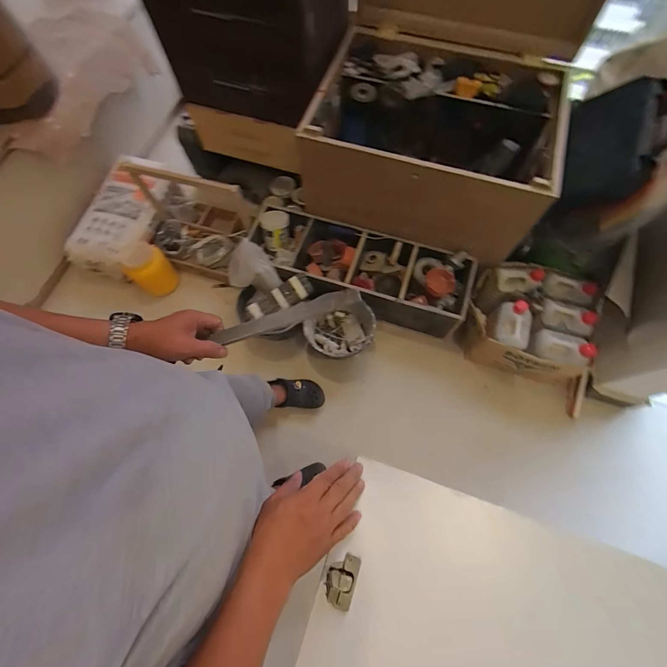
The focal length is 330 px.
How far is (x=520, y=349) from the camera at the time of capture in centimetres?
114.0

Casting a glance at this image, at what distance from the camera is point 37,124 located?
1.21 m

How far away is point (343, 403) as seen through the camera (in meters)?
1.30

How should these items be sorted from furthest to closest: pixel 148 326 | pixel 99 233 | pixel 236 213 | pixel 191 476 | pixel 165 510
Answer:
1. pixel 236 213
2. pixel 99 233
3. pixel 148 326
4. pixel 191 476
5. pixel 165 510

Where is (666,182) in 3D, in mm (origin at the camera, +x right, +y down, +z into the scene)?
(924, -420, 906)

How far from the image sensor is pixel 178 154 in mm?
1579

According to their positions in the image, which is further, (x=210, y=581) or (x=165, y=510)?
(x=210, y=581)

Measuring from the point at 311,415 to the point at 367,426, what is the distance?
0.737ft

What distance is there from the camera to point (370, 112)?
126.9 cm

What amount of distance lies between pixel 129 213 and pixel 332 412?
1.21m

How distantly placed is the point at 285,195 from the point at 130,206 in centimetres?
67.0

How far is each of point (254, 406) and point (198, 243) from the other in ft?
3.49

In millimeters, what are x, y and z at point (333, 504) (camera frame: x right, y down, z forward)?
(0, 213, 409)

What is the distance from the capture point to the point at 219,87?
1239 mm

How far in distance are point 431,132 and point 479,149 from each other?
0.19 metres

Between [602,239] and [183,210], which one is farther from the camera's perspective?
[183,210]

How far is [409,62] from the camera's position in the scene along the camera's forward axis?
1.15 meters

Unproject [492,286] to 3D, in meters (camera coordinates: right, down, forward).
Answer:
(0.614, -0.183, 1.263)

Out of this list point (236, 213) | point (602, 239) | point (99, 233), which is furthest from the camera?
point (236, 213)

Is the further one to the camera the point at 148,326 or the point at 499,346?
the point at 499,346

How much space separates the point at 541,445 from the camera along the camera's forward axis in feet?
3.86

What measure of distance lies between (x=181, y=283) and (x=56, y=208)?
58.6 cm

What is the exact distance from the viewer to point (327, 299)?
1.27 m
